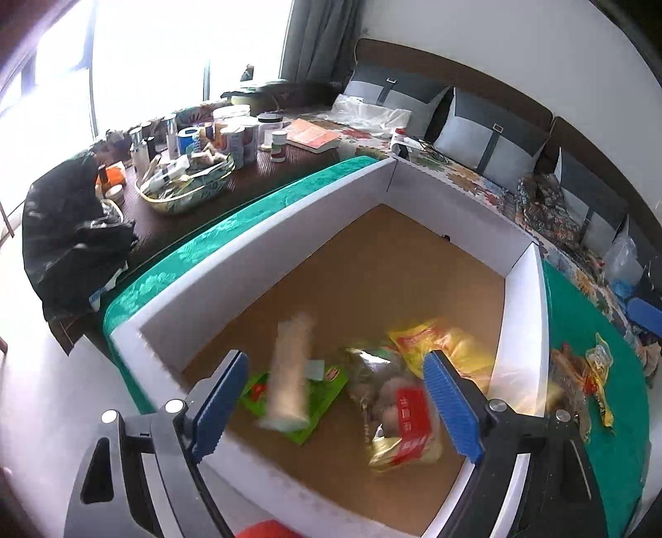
Q1. Tell me the distance from the camera to the point at 290,373. Use inches. Roughly is fine. Leave out the unit.
A1. 8

Q2. distance from camera to the spot at 279,136 (inches)? Roughly is fine. Leave out the unit.
A2. 25

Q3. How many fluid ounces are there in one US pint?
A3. There are 16 fluid ounces in one US pint.

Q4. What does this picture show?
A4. It shows a gripper reaching over an open white box of packaged items in a cluttered room with a dark table and a row of grey cushions.

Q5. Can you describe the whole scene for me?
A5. A gripper with two blue-padded fingers is held over an open white box with a brown bottom, which sits on a green cloth and holds a few packets. Behind it is a dark table crowded with bottles, jars and a basket, with a black plastic bag hanging at its side. Grey cushions lean against a dark padded backrest along the wall, and bright light comes in through the windows.

